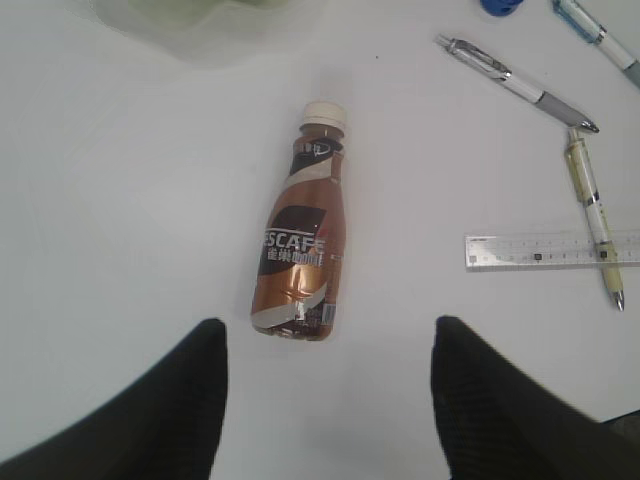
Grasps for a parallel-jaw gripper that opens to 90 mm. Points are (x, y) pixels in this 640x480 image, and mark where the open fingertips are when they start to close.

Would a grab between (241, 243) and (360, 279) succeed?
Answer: Yes

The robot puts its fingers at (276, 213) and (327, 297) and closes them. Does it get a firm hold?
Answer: No

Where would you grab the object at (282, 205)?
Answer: [[255, 209], [359, 226]]

